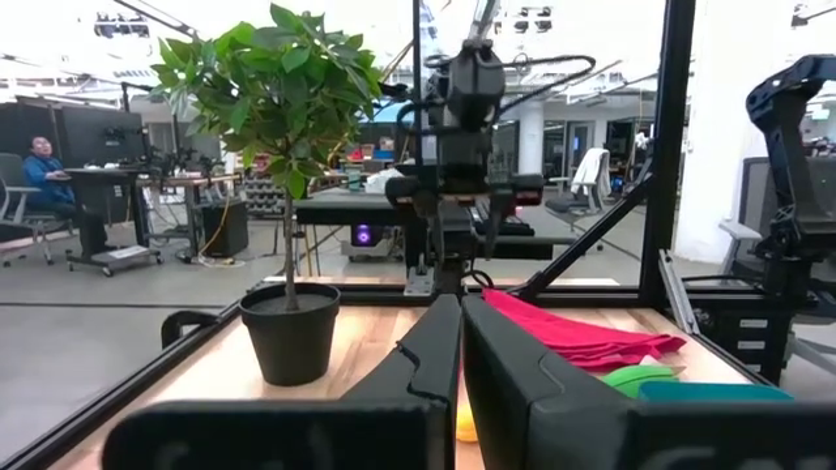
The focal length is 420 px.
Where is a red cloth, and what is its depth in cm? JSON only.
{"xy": [598, 347], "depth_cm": 56.6}
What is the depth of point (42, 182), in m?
3.651
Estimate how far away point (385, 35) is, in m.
4.211
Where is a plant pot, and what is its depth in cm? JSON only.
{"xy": [291, 334], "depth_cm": 49.2}
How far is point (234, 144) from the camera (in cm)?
48.1
